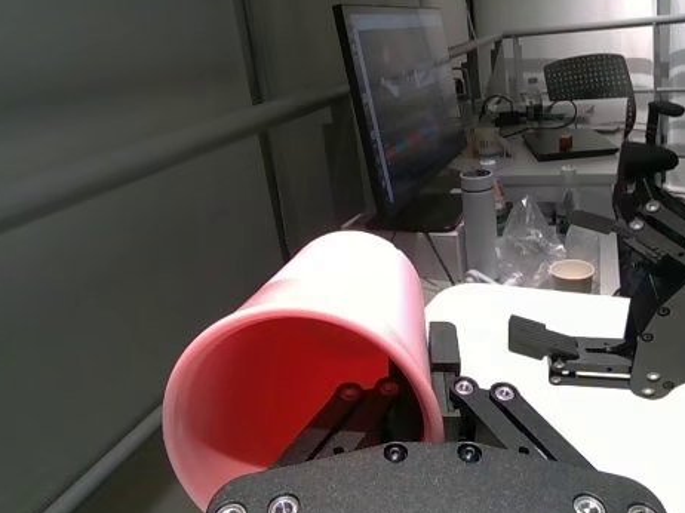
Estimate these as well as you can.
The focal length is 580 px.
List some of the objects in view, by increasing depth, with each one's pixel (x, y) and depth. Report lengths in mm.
- paper cup: [565, 275]; 991 mm
- clear plastic bottle: [581, 243]; 1038 mm
- clear plastic bag: [528, 245]; 1104 mm
- gray thermos bottle: [476, 184]; 1113 mm
- black computer monitor: [398, 64]; 1160 mm
- clear plastic bottle: [500, 202]; 1291 mm
- black laptop: [544, 144]; 1707 mm
- clear plastic bottle: [533, 95]; 2389 mm
- black office chair: [599, 76]; 2712 mm

